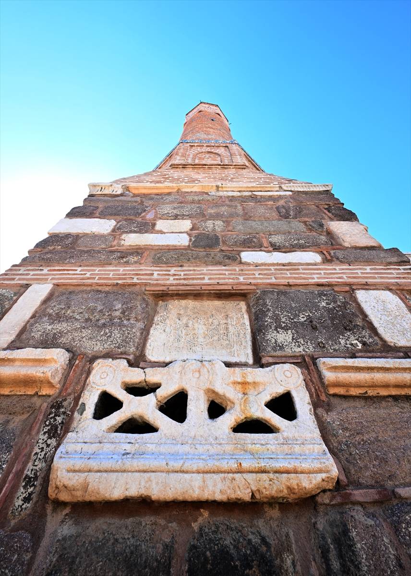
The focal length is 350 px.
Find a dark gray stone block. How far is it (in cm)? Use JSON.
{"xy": [89, 322], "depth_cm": 173.1}
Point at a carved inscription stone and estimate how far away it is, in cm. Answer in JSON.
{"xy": [200, 331], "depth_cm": 173.7}
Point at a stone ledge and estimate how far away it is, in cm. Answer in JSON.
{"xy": [365, 375], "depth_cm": 141.9}
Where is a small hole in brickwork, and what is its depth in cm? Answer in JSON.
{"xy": [136, 426], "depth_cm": 136.7}
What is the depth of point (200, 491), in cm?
108.7
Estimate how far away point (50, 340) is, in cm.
162.4
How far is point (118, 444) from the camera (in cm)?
118.6
